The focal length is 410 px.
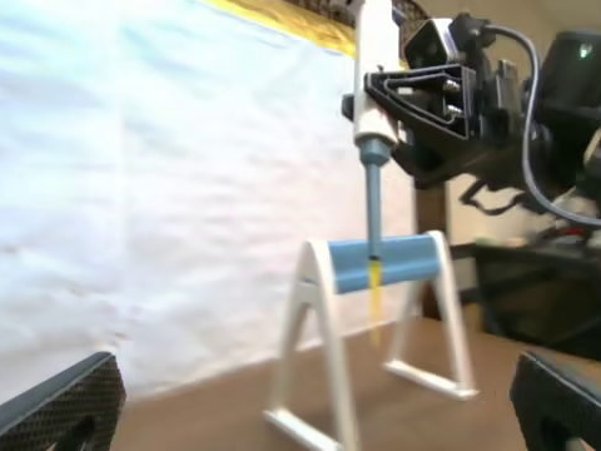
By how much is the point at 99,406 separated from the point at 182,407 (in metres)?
0.61

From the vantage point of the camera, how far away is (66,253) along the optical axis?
0.59 meters

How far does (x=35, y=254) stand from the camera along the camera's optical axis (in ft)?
1.86

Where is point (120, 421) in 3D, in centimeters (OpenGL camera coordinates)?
(-26.3, -28.7, -59.5)

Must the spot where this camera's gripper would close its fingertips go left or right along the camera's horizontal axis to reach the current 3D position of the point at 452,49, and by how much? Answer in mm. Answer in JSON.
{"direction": "right", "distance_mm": 118}

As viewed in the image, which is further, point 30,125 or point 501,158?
point 30,125

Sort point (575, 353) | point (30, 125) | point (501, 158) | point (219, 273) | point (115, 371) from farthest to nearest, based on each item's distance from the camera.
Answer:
point (575, 353) > point (219, 273) > point (30, 125) > point (501, 158) > point (115, 371)

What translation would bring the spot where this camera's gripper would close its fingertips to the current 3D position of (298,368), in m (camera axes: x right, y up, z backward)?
(-0.005, -0.241, -0.687)

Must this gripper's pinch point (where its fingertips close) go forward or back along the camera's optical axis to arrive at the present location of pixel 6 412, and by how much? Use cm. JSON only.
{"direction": "back", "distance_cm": 2.6}

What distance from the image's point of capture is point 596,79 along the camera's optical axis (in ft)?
0.94

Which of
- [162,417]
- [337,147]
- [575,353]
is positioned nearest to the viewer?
[162,417]

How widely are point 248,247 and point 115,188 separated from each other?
10.59 inches

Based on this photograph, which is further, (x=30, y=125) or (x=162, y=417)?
(x=162, y=417)

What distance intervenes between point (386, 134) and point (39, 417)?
0.24 metres

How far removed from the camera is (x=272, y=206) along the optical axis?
0.84 metres

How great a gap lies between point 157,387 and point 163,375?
0.02 m

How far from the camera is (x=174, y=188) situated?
699 millimetres

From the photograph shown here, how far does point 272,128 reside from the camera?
83.6 cm

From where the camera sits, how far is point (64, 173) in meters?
0.59

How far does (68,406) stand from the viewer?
3.21 inches

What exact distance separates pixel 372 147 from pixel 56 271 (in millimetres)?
520

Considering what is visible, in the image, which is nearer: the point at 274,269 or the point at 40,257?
the point at 40,257

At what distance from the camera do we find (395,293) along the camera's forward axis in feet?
3.54

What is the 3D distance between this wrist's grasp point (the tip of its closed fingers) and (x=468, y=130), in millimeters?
224

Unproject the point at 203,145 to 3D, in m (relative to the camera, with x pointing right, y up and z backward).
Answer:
(-0.174, 0.143, -0.734)

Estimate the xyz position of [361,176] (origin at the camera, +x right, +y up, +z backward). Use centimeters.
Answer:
(15.3, 12.4, -102.1)

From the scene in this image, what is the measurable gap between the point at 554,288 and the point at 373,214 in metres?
1.04
